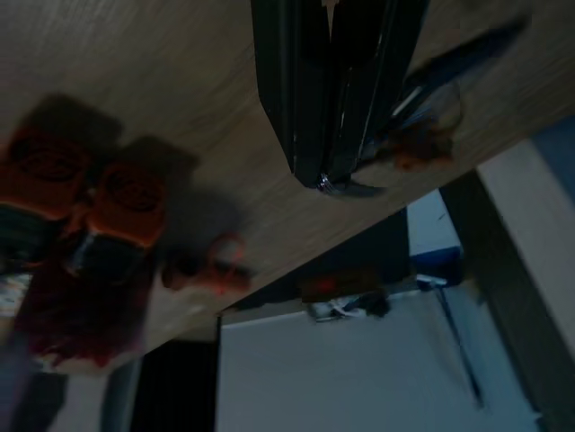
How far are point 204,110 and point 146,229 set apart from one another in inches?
4.57

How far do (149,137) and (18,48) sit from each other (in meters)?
0.107

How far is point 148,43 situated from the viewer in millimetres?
252

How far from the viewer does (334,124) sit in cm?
7.7

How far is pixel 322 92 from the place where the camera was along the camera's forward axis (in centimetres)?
6.8

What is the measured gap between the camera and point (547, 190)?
0.359 metres

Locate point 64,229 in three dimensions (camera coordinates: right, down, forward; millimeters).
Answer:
(-194, 5, 309)

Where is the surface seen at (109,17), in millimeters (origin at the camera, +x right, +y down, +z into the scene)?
(-118, -137, 236)

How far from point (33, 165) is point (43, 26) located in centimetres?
10.3

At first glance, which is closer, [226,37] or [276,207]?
[226,37]

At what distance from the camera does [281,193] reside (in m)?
0.396

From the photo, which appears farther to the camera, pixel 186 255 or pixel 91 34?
pixel 186 255

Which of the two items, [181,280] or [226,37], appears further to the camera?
[181,280]

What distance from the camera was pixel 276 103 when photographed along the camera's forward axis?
0.073 m

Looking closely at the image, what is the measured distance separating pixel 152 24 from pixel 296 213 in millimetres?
249

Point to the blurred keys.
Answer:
[423, 135]

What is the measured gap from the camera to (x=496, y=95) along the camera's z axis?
0.318 metres

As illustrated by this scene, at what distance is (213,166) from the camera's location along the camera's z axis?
14.01 inches
